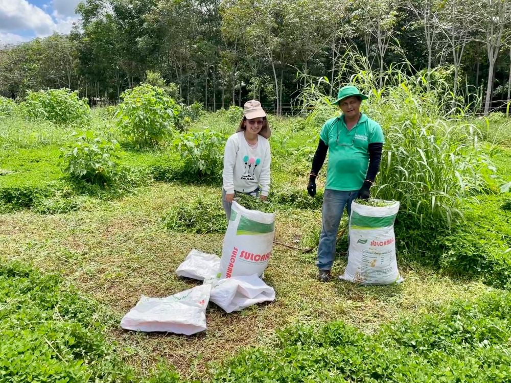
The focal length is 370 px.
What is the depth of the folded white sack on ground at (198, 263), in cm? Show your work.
Opposite edges: (179, 265), (217, 272)
Real size ≈ 32.8 cm
Size in pixels = √((217 − 179)² + (272 − 265)²) = 39 px
Depth = focal length × real size / size in pixels = 370 × 32.8 / 39 = 311.2 cm
